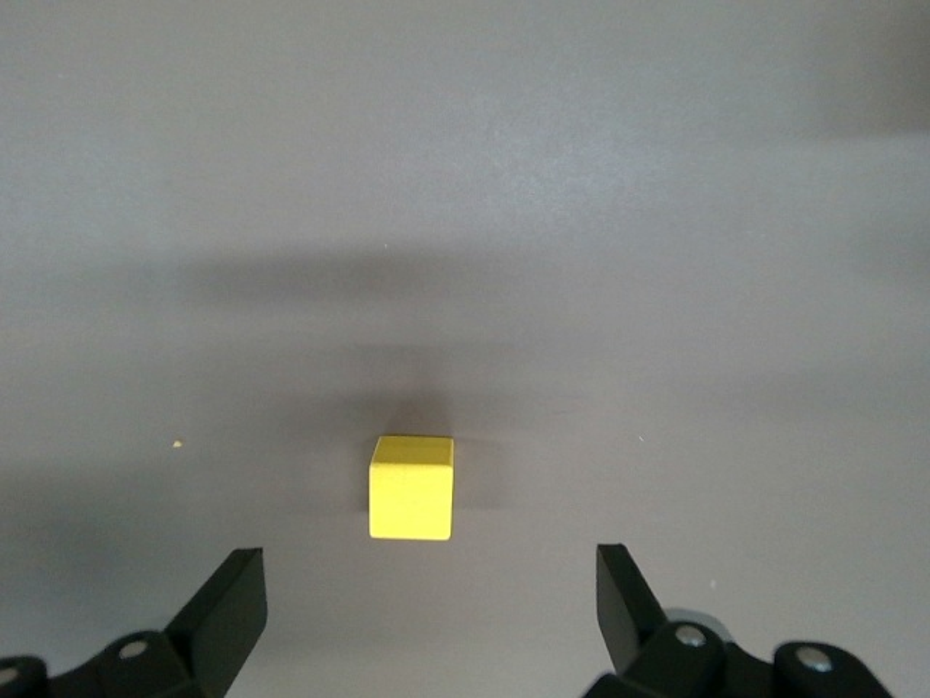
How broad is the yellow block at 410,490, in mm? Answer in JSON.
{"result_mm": 51}

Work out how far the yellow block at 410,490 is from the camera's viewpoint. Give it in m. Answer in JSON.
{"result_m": 0.331}

